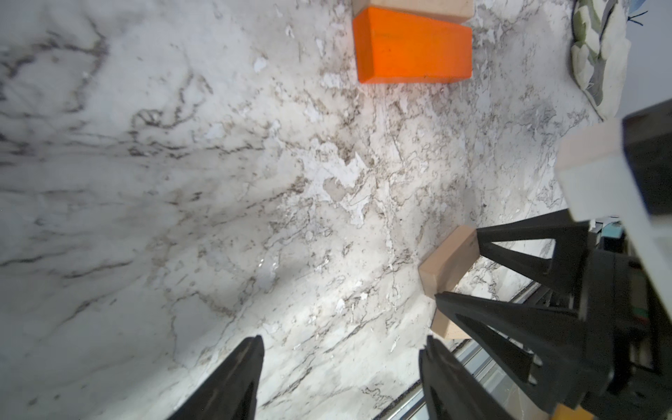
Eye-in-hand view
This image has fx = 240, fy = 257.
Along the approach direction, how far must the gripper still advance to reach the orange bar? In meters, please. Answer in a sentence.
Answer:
Counting only the direction the gripper points, the orange bar is ahead of the jaw tips by 0.089 m.
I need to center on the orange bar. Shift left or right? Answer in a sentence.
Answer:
With the gripper as reference, the orange bar sits to the right.
